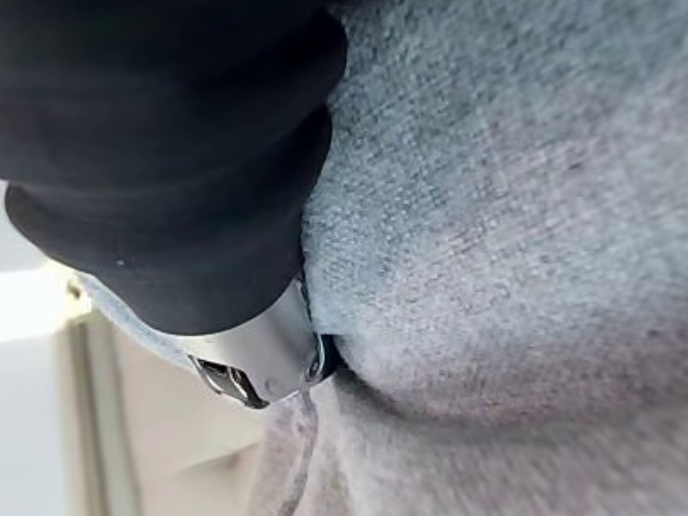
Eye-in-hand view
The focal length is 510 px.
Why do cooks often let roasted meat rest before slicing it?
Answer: Resting helps the meat keep more of its juices when it is cut.
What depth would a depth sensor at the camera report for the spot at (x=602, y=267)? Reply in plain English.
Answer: Roughly 2.0 in.
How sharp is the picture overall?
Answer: Rather soft and blurry
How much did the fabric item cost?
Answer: I can't tell its price from the photo.
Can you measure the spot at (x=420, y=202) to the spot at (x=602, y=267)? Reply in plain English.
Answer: It's about 0.8 in.
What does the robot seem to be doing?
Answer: Handling or pressing against something soft
